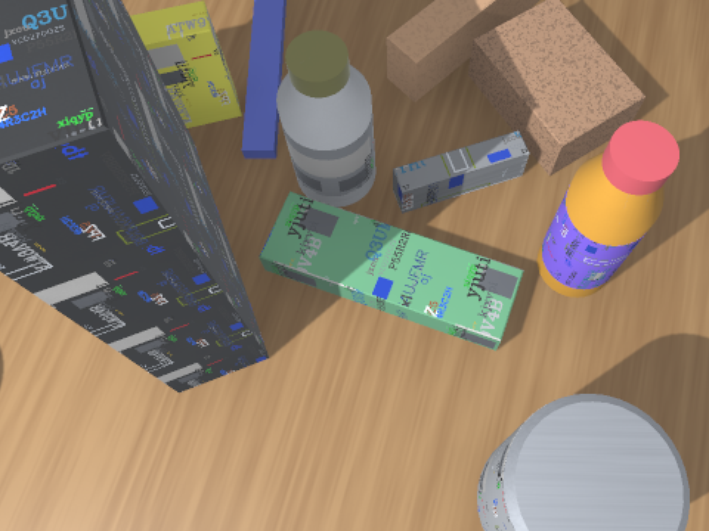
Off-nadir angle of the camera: 21 deg
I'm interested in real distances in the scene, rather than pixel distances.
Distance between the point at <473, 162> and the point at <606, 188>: 11.4 cm
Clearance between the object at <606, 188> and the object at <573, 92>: 3.7 cm
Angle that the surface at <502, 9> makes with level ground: 90 deg
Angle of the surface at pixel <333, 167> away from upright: 0 deg
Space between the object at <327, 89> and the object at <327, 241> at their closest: 0.7 cm
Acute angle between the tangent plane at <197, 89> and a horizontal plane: 90 deg
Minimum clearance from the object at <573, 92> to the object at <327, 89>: 8.6 cm
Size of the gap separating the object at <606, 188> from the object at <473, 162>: 4.2 cm
